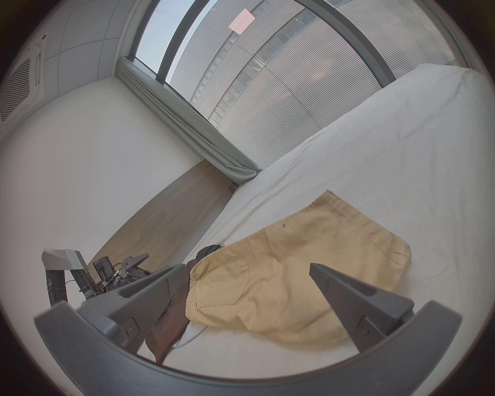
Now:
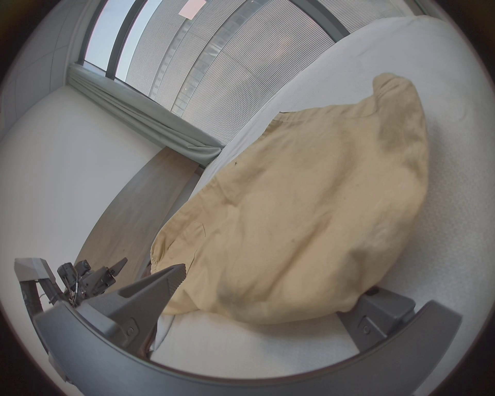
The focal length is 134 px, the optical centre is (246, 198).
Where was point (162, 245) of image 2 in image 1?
[205, 268]
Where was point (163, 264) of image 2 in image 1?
[202, 282]
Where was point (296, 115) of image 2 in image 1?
[340, 202]
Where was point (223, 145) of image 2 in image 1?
[259, 169]
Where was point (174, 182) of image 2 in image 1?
[208, 195]
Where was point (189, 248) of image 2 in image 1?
[233, 279]
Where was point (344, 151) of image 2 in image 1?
[358, 273]
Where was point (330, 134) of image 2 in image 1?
[357, 251]
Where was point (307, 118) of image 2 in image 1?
[347, 215]
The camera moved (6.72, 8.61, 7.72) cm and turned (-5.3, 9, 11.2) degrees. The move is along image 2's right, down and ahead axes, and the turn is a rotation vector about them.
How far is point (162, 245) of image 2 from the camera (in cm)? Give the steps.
Same point in image 1: (205, 268)
Lens distortion: too large to triangulate
Estimated depth ≈ 28.8 cm
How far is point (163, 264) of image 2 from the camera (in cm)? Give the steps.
Same point in image 1: (202, 282)
Lens distortion: too large to triangulate
Estimated depth ≈ 27.0 cm
